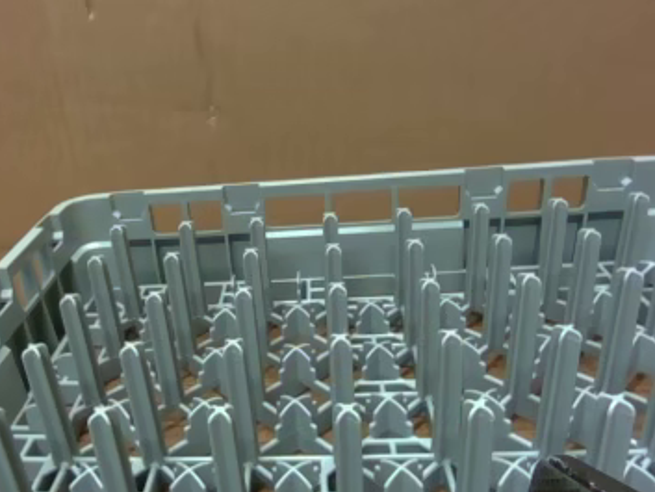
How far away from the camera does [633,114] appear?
22.65 inches

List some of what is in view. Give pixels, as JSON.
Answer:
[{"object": "rack", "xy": [344, 396]}]

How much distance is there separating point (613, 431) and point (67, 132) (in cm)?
53.1

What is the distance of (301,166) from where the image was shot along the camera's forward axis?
1.943ft

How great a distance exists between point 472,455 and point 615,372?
0.557 ft

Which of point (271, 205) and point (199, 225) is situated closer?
point (199, 225)

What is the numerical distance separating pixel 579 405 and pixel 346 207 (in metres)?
0.276

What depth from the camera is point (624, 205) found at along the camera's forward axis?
472 millimetres

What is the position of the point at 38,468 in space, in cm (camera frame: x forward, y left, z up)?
(31.3, 16.2, -12.5)

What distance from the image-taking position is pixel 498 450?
13.18 inches

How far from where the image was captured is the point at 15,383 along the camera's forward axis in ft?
1.132

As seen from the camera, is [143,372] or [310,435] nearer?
[143,372]

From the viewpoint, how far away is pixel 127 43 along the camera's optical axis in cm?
54.8

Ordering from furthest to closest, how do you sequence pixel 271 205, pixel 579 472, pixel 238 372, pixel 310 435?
pixel 271 205 → pixel 310 435 → pixel 238 372 → pixel 579 472

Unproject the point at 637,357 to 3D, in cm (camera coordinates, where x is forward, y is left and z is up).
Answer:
(39.0, -18.5, -6.8)

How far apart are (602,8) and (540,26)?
49mm

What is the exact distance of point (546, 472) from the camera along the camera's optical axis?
3.76 inches

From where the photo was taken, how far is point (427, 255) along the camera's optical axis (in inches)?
19.05
